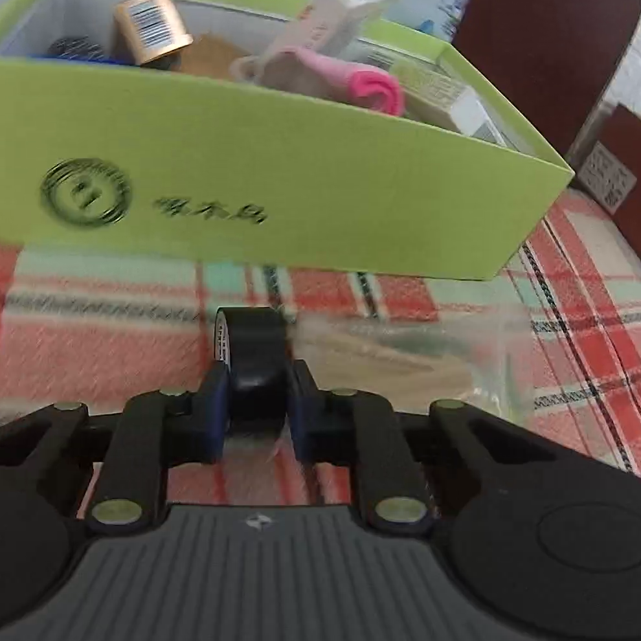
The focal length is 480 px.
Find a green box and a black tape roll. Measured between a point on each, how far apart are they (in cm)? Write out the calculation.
Green box: at (93, 156), depth ≈ 16.4 cm
Black tape roll: at (251, 343), depth ≈ 15.0 cm
Gap in the image plane ≈ 8.5 cm
Depth gap = 16.4 - 15.0 = 1.4 cm
Distance = √(gap in the image plane² + depth gap²) = √(8.5² + 1.4²) = 8.6 cm
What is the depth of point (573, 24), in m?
0.319
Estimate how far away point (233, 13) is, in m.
0.278
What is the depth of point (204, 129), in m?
0.164
